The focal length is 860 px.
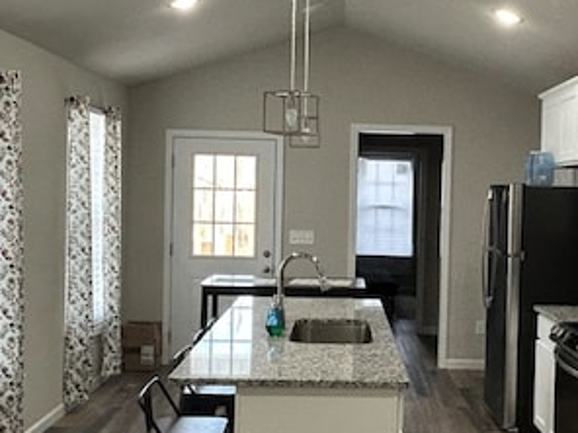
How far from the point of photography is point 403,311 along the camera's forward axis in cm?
1043

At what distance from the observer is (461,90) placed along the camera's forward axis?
24.6 ft

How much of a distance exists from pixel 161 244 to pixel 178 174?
2.08 ft

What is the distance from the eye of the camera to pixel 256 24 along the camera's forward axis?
259 inches

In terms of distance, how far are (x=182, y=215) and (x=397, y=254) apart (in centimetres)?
367

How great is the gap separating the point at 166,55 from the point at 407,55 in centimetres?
211

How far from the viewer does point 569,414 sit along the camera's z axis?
436 centimetres

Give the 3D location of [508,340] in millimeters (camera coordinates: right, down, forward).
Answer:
(1451, 821, 5564)

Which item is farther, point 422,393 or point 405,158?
point 405,158

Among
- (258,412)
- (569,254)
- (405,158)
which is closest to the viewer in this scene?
(258,412)

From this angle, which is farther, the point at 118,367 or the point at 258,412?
the point at 118,367

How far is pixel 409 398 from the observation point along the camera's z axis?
6432 mm

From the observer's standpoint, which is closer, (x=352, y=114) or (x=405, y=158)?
(x=352, y=114)

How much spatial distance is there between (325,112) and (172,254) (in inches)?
72.0

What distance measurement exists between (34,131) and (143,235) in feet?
7.99

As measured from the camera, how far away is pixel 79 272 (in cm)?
611

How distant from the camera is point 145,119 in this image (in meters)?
7.69

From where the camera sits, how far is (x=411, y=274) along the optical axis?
10.5 meters

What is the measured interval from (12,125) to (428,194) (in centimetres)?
590

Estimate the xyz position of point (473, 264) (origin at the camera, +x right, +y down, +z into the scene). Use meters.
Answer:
(1.63, 0.42, 7.45)

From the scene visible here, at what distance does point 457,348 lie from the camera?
752 cm

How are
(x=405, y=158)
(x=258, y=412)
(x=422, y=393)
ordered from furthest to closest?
(x=405, y=158), (x=422, y=393), (x=258, y=412)

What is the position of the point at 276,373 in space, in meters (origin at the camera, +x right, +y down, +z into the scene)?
(-0.04, 0.58, 3.22)
